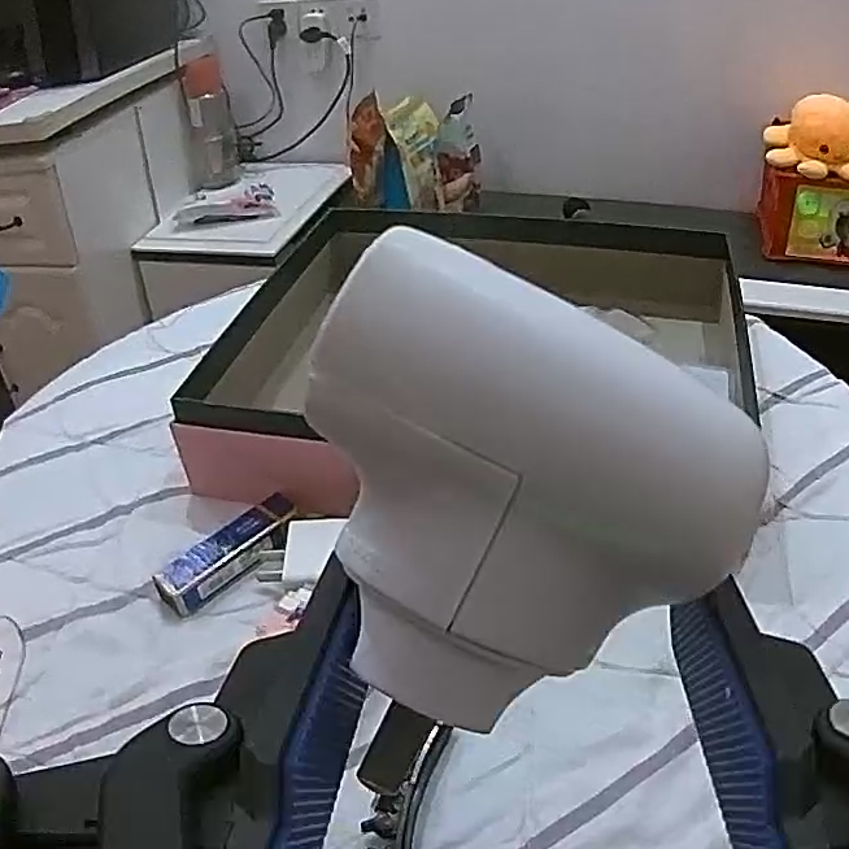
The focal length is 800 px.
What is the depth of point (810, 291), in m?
1.219
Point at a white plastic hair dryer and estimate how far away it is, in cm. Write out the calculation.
Location: (553, 482)
Opposite edges: (305, 402), (664, 603)
Span in the image = √((664 − 305)² + (603 − 402)²) = 411 px
Physical span ≈ 4.7 cm
Distance = focal length × physical span ÷ span in the image = 800 × 4.7 ÷ 411 = 9.1 cm
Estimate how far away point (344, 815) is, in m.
0.250
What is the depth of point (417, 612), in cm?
8.9
